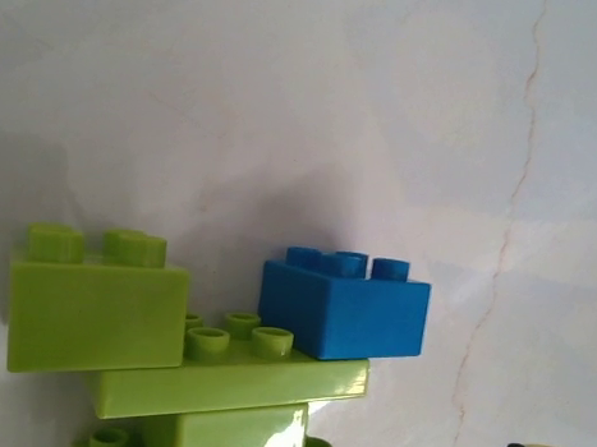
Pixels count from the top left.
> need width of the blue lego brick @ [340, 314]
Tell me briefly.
About 2.5 cm, judging by the image.
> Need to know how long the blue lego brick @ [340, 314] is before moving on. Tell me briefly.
About 4.2 cm, I think.
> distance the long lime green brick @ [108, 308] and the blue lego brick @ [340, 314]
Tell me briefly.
About 5.1 cm.
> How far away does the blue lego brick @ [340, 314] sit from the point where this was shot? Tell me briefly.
Close to 11.2 cm.
